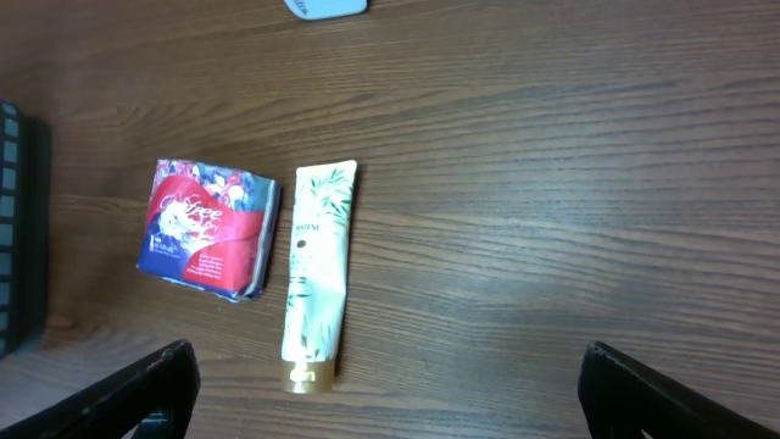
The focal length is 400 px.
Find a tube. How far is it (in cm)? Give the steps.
Position in the image: (326, 181)
Edges: (307, 392), (327, 165)
Size in the image = sqrt((327 - 307)**2 + (392 - 165)**2) = 228 px
Actual size ~ 20.8 cm
Depth = focal length * actual size / size in the image = 400 * 20.8 / 228 = 36.5 cm
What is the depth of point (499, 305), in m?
0.34
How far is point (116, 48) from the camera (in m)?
0.55
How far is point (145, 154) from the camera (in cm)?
50.2
